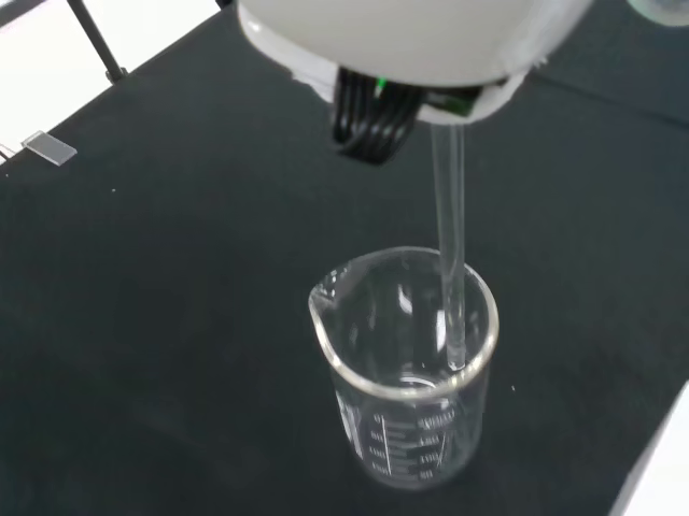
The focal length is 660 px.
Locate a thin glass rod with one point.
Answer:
[451, 246]

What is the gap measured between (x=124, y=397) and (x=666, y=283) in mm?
292

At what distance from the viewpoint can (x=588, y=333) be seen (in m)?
0.34

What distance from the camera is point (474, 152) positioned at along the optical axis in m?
0.43

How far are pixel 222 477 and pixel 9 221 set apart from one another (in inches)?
9.64

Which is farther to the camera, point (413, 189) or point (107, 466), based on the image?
point (413, 189)

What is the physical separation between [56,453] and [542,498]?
0.757 feet

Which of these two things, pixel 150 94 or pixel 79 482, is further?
pixel 150 94

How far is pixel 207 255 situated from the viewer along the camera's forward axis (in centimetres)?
40.1

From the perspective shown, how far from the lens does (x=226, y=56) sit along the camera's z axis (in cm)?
53.7

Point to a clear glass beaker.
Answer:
(407,366)

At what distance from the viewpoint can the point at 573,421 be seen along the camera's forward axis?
30.9 centimetres

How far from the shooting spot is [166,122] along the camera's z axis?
19.31 inches

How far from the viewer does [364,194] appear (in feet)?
1.38

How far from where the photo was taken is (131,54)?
5.738ft

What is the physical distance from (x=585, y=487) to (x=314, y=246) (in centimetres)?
19.5

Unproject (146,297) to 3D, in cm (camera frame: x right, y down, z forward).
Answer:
(-11.7, 2.2, 38.5)

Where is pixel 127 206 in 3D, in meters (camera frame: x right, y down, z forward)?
(-0.145, -0.034, 0.436)

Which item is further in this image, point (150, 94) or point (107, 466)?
point (150, 94)
